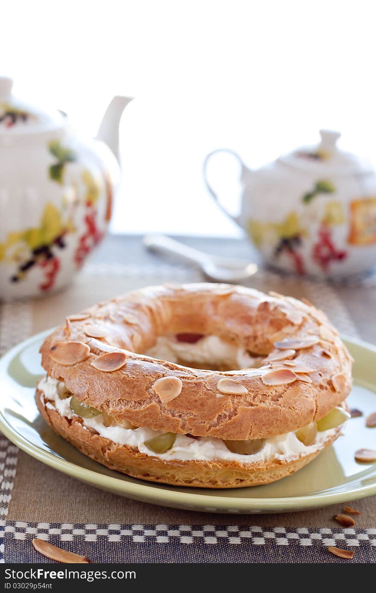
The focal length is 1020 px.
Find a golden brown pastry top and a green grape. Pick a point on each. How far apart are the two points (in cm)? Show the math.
Golden brown pastry top: at (202, 388), depth ≈ 40.8 cm
Green grape: at (245, 446), depth ≈ 40.5 cm
Offset across the image ≈ 2.9 cm
Depth offset = 40.8 - 40.5 = 0.3 cm
Straight-line distance = sqrt(offset across the image^2 + depth offset^2) = sqrt(2.9^2 + 0.3^2) = 2.9 cm
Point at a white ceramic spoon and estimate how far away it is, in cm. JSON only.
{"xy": [203, 260], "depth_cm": 69.7}
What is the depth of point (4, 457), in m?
0.45
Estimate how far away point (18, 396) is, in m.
0.46
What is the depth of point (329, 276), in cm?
67.7
